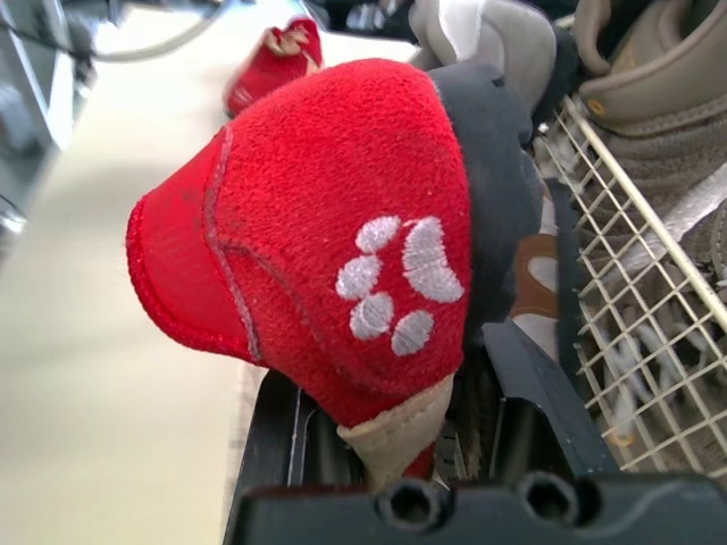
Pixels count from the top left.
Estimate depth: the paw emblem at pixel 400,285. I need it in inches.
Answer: 2.2
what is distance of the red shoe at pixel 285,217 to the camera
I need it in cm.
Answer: 5.5
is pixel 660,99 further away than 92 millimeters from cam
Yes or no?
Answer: Yes
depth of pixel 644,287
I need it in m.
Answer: 0.158
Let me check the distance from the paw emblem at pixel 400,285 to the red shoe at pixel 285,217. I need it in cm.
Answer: 1.7
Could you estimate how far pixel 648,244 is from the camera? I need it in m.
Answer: 0.156
